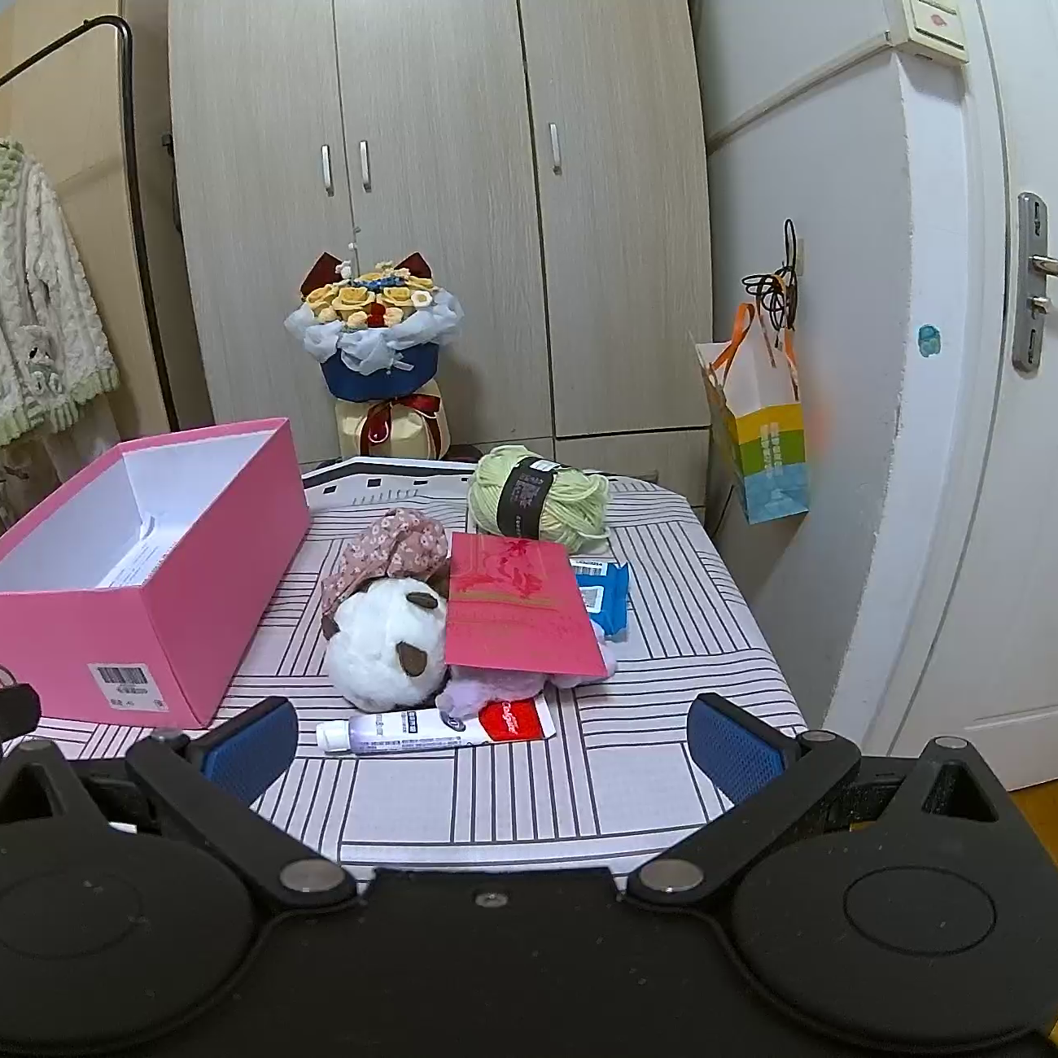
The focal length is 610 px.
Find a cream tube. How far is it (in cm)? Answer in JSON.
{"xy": [504, 721], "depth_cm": 34.0}
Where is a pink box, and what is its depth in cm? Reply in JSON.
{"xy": [124, 601], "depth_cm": 29.3}
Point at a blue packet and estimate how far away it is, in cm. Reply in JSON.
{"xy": [604, 582], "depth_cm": 43.6}
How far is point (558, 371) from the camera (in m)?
1.177
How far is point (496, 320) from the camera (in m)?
1.121
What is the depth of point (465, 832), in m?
0.280
